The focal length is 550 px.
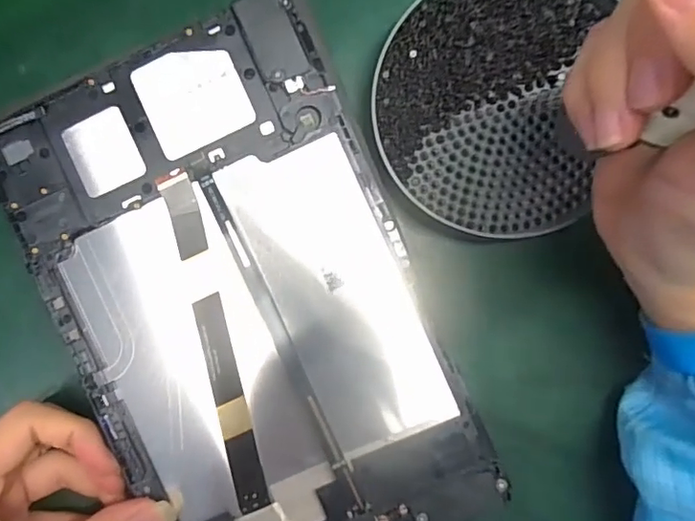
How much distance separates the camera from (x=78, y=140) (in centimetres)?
22.8

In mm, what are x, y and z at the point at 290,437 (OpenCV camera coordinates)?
(-26, 79, 236)

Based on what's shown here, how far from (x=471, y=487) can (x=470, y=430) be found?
0.080 ft

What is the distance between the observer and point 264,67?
9.37 inches

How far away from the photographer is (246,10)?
0.24 meters

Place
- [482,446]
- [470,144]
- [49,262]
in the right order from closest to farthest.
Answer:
[49,262] < [482,446] < [470,144]

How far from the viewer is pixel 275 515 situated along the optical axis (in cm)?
23.2

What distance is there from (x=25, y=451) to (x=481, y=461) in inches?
7.68

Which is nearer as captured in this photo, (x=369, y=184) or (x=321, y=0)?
(x=369, y=184)

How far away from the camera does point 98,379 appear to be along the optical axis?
8.73 inches

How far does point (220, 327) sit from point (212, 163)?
71 mm

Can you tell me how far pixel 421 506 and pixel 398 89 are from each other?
18.4 cm

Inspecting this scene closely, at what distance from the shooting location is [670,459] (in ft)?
0.80

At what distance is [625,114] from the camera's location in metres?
0.19

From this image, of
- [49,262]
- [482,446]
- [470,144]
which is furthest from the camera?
[470,144]

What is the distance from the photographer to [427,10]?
0.26 metres

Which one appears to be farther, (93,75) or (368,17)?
(368,17)

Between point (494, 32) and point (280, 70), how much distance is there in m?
0.10

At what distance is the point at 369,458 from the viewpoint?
239 millimetres

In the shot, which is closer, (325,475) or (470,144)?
(325,475)

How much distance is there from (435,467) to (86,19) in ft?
0.87

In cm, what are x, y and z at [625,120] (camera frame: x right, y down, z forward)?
(8.1, -4.1, 19.3)

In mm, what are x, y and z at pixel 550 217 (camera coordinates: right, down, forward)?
(87, -17, 272)
